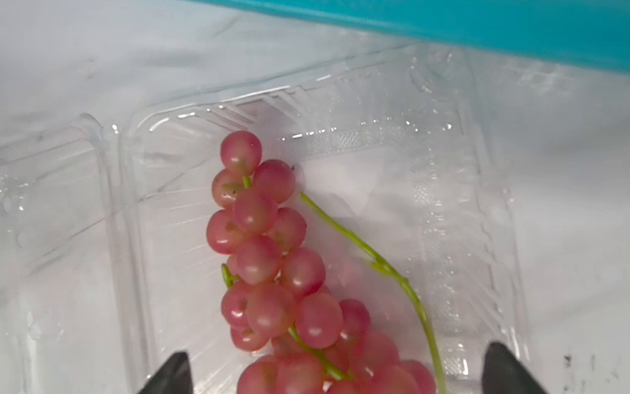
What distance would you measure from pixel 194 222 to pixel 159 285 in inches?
1.36

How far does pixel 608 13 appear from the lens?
0.075 metres

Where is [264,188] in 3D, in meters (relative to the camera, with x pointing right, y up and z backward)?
(-0.020, 0.004, -0.169)

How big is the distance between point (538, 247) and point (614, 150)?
1.93 inches

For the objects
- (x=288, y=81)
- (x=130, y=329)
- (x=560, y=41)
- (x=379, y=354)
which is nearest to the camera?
(x=560, y=41)

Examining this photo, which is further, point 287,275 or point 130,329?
point 130,329

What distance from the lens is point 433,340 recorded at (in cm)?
18.7

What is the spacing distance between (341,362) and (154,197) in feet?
0.392

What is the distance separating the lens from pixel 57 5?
0.222 meters

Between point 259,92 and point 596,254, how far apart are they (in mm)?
162

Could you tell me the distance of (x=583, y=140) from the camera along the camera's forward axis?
0.170 m

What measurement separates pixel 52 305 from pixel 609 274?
10.41 inches

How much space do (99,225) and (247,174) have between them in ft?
0.325

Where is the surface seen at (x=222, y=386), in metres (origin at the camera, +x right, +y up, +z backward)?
(-0.044, -0.082, -0.211)

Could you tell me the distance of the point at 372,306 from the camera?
0.193 m

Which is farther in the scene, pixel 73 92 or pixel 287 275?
pixel 73 92

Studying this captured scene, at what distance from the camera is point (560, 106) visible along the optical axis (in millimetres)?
171

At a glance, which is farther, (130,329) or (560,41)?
(130,329)

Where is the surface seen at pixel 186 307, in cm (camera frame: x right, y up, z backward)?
(-6.2, -4.9, -21.3)

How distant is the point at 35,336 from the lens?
23.2 cm

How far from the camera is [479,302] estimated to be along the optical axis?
0.600 feet

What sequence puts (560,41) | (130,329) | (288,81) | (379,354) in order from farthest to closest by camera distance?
(130,329) → (288,81) → (379,354) → (560,41)

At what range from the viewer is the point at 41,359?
9.13 inches
